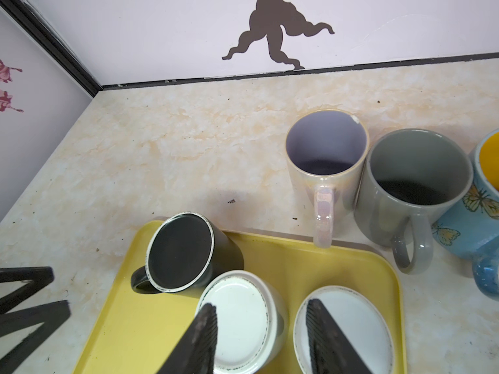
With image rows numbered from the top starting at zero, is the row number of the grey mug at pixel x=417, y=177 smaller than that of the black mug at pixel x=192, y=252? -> yes
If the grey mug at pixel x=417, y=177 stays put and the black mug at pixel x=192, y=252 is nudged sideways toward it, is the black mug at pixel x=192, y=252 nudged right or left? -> right
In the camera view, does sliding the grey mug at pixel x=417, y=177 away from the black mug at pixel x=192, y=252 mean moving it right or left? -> right
